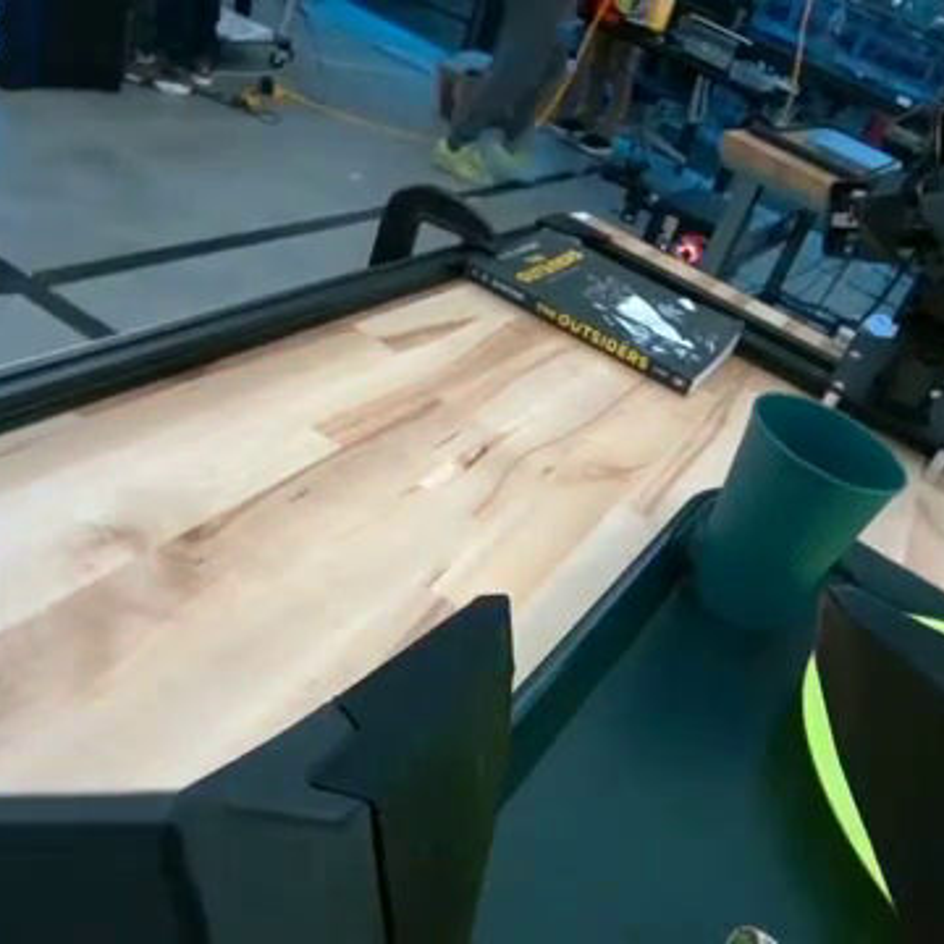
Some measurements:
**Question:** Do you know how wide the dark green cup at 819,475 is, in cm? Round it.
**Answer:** Looks like 7 centimeters.

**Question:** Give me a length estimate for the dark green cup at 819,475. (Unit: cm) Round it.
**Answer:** I make the dark green cup at 819,475 about 12 centimeters.

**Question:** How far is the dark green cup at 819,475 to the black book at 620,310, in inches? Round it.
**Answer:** Best guess: 15 inches.

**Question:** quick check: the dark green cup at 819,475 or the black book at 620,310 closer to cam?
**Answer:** Looks like the dark green cup.

